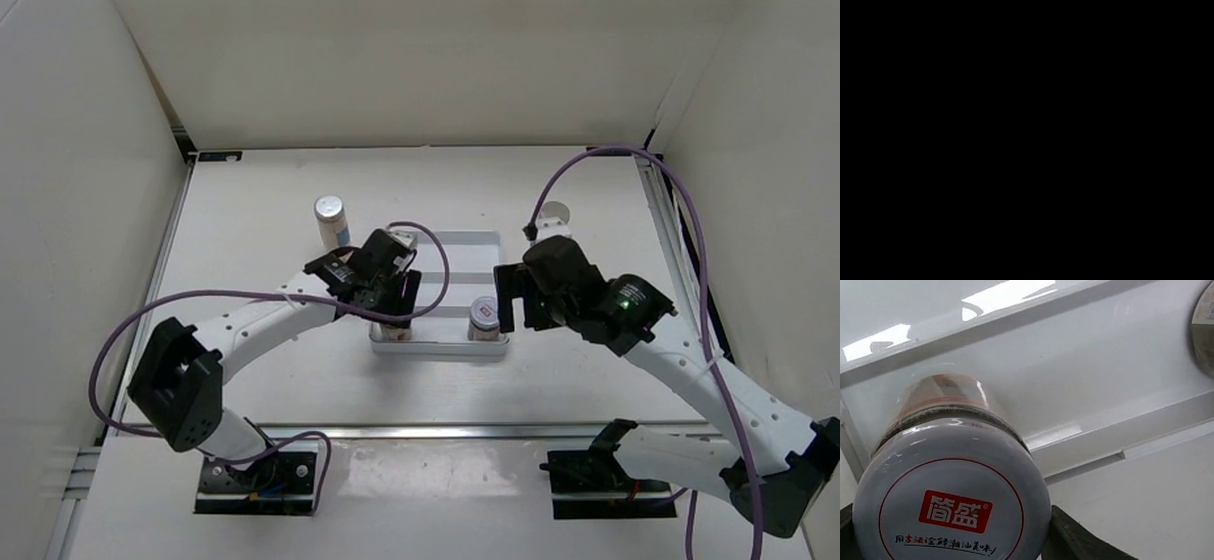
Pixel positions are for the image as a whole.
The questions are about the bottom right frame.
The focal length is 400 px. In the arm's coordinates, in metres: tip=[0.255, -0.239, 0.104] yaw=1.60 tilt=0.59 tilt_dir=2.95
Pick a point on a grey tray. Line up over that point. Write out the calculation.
Grey tray: at (957, 280)
Going straight down, the gripper lands at: (954, 512)
Gap right in the picture: about 0.011 m
Gap up in the picture: about 0.090 m
Picture right, in the arm's axes = (cos(yaw), sin(yaw)) = (cos(1.60), sin(1.60)) = (-0.029, 1.000)
Picture up, in the arm's axes = (-sin(yaw), cos(yaw)) = (-1.000, -0.029)
Move = gap right * picture right + gap up * picture up = 0.011 * (-0.029, 1.000) + 0.090 * (-1.000, -0.029) = (-0.090, 0.008) m
Goal = tip + move = (0.255, -0.239) + (-0.090, 0.008) = (0.165, -0.231) m
Distance to move = sqrt((-0.090)^2 + 0.008^2) = 0.090 m
Lined up before the move (within 0.02 m)? 0.090 >= 0.02, so no
